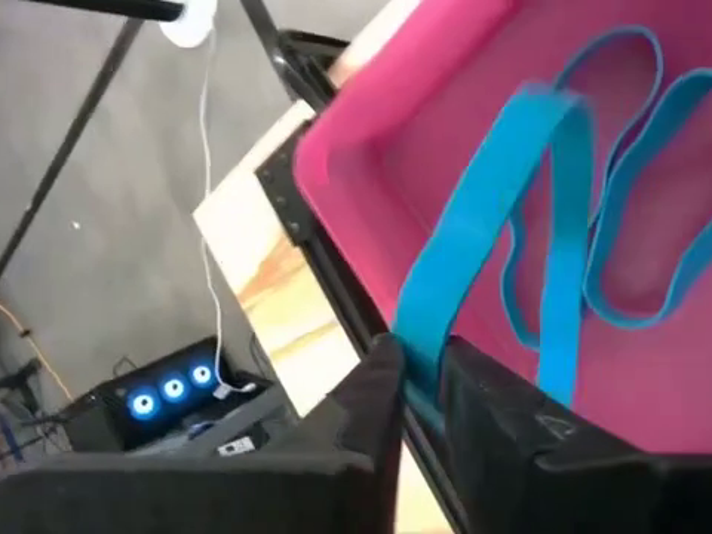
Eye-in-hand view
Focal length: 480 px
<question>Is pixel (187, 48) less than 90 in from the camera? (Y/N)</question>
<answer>Y.</answer>
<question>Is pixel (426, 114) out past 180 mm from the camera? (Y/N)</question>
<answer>Y.</answer>
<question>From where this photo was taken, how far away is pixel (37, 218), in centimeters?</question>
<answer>Approximately 256.3 cm.</answer>
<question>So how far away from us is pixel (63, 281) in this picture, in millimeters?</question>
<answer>Approximately 2589 mm.</answer>
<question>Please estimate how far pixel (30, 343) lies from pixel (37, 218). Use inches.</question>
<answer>Approximately 39.7 in.</answer>
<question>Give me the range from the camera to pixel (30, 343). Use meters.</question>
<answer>Approximately 3.117 m.</answer>
